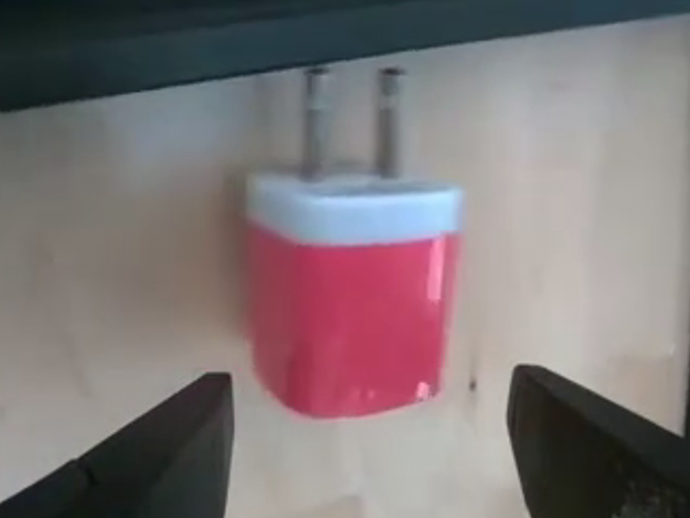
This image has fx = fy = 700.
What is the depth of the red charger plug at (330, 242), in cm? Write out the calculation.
Real size: about 3.3 cm
Edges: (246, 242), (456, 242)
Size in pixels = 456 - 246 = 210 px
Distance from the camera = focal length * real size / size in pixels = 700 * 3.3 / 210 = 11.0 cm
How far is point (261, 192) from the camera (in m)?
0.107
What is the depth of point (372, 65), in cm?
12.2
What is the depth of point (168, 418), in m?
0.085
